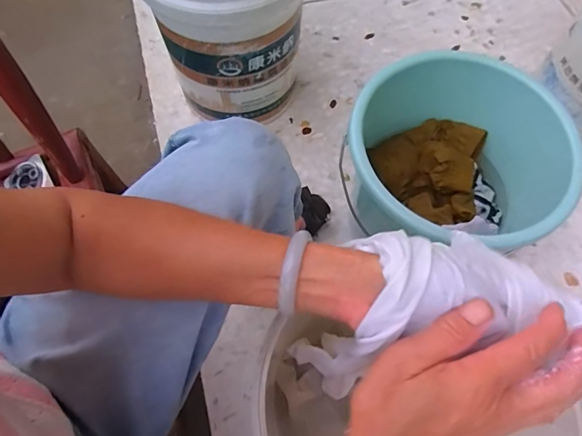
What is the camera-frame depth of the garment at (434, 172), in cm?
72.0
